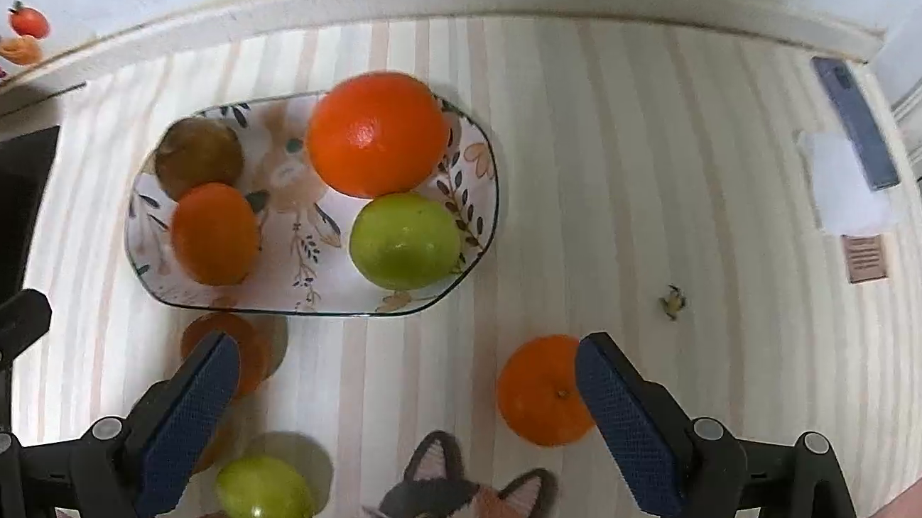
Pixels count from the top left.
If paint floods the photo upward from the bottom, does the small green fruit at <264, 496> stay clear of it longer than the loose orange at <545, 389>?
no
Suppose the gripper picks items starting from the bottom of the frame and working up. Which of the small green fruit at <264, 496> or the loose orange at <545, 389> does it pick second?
the loose orange
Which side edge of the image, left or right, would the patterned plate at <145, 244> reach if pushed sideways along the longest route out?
right
